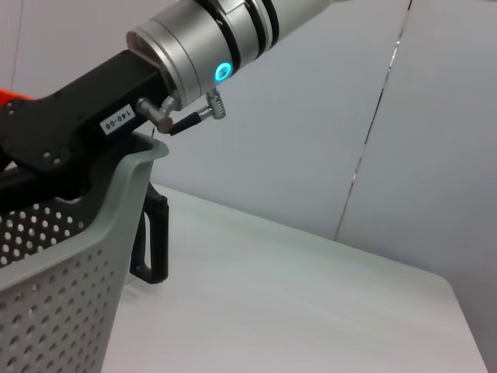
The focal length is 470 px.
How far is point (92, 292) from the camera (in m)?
0.260
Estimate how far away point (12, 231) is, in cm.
35.8
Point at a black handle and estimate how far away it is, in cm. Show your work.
Position in the image: (156, 207)
Edge pixels: (148, 283), (150, 184)
Apparent size = √((150 − 148)² + (283 − 184)²) = 99 px
Real size ≈ 10.2 cm
Depth = focal length × real size ÷ apparent size = 470 × 10.2 ÷ 99 = 48.4 cm
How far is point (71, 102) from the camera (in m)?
0.270
